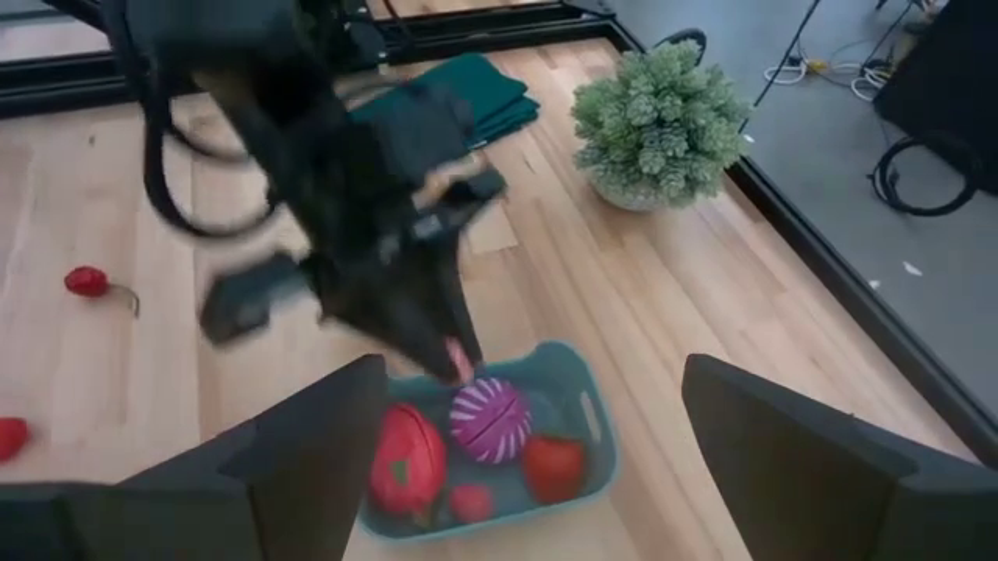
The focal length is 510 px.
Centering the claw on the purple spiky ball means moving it thirteen millimetres to the left and one hundred thirty-six millimetres down.
